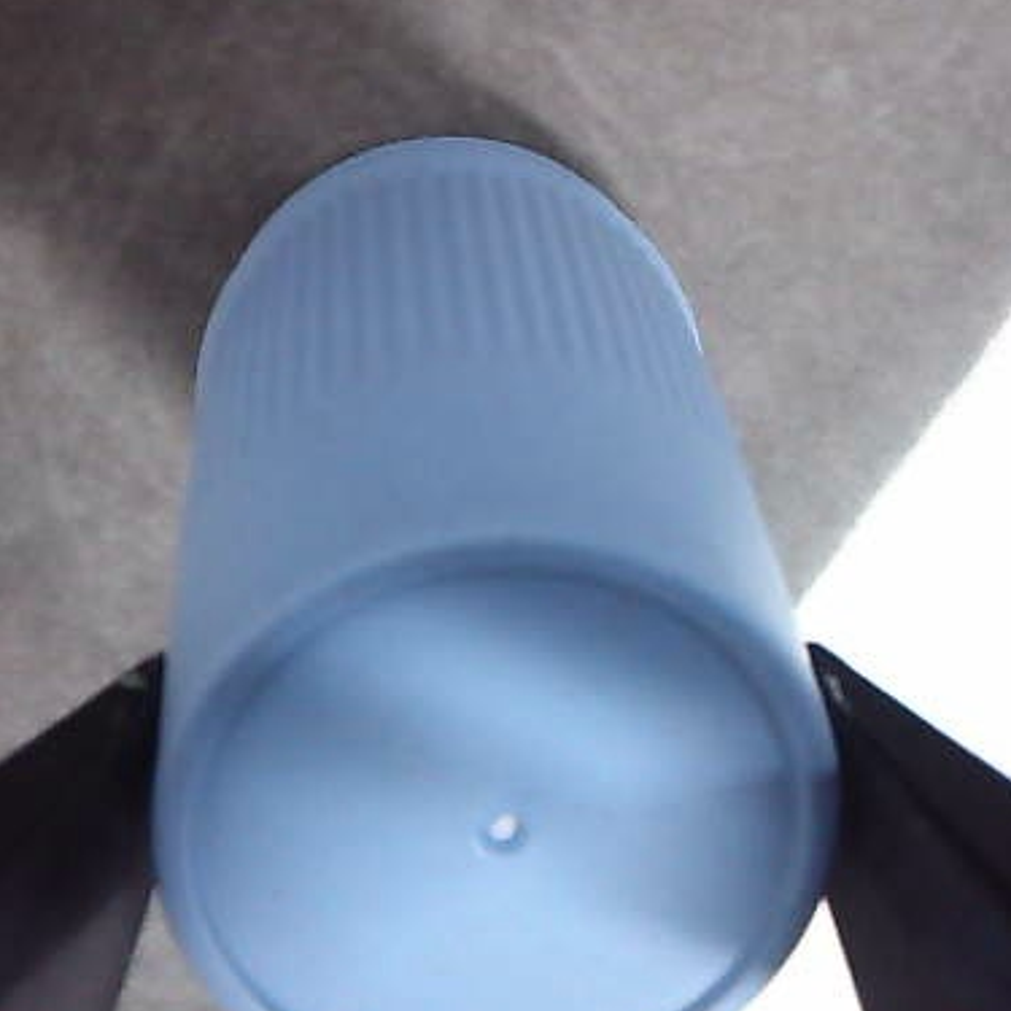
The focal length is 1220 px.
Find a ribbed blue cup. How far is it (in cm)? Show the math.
Pixel: (500, 783)
Edge pixels: (181, 589), (783, 589)
Apparent size = 783 - 181 = 602 px
Physical size ≈ 5.2 cm
Distance = focal length × physical size / apparent size = 1220 × 5.2 / 602 = 10.5 cm
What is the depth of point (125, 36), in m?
0.200
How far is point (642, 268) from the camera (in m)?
0.193
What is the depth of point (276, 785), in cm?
9.7
